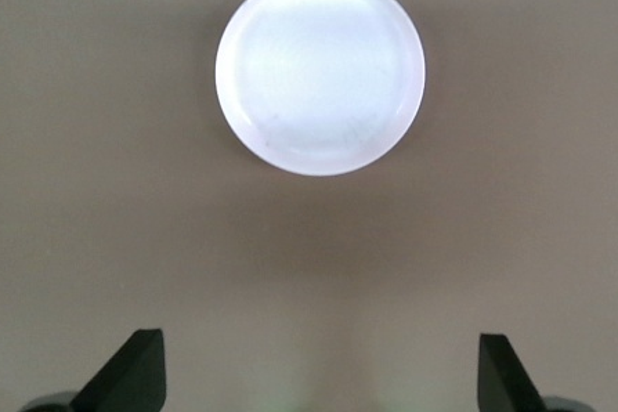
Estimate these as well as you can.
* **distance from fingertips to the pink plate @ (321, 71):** 352 millimetres.
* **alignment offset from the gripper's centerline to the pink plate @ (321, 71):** Left 23 millimetres, then up 95 millimetres.
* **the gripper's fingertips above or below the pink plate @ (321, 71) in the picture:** Below.
